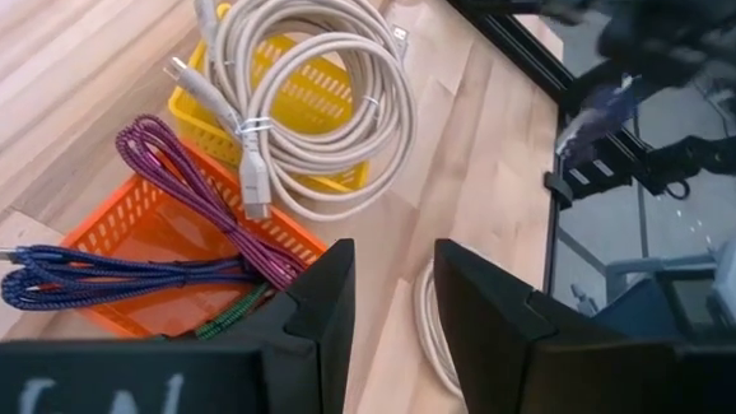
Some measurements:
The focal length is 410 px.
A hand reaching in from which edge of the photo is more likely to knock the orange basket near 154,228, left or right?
left
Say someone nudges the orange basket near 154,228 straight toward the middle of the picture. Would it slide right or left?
right
